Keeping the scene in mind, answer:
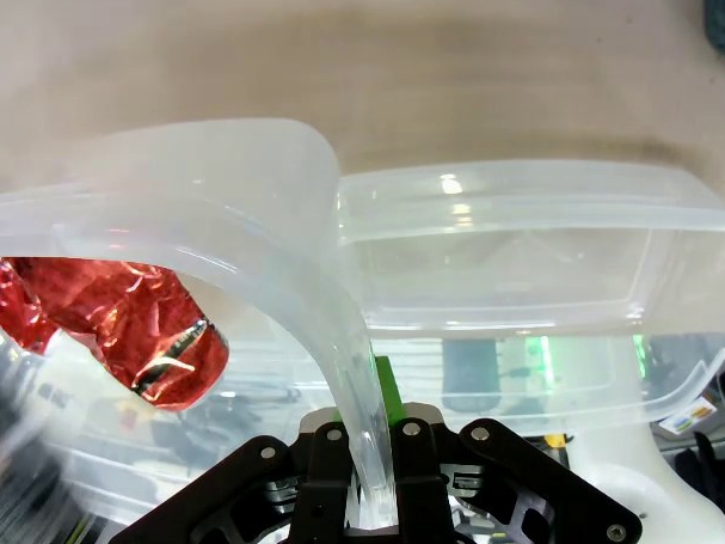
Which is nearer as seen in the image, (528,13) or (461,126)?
(528,13)

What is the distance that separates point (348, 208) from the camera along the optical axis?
1.018 ft

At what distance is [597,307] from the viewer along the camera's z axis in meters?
0.356

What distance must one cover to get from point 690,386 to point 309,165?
35.3 centimetres

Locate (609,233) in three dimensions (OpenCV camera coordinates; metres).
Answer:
(0.195, -0.031, 0.304)

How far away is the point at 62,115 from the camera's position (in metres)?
0.278

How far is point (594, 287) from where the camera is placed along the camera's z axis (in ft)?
1.120

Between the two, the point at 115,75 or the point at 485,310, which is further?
the point at 485,310

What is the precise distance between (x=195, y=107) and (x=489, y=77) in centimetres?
19.6

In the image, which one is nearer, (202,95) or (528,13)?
(528,13)

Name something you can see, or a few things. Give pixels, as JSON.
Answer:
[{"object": "red can", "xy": [124, 330]}]

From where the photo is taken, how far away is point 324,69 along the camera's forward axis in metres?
0.250

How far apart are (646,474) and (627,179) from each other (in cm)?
31.1

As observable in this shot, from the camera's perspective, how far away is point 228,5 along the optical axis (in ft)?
0.735

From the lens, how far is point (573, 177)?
27.5 cm

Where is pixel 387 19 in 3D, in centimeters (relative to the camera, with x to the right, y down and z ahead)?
(1.5, -14.8, 22.6)

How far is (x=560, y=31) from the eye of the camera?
0.214 m

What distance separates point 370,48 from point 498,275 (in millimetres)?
204
